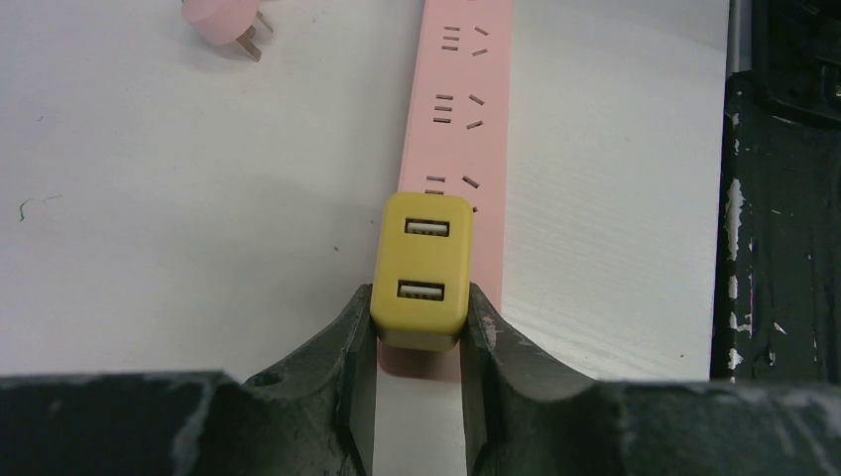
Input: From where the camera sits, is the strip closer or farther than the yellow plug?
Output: farther
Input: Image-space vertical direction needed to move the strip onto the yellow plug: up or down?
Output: down
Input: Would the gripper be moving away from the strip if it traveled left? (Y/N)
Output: Y
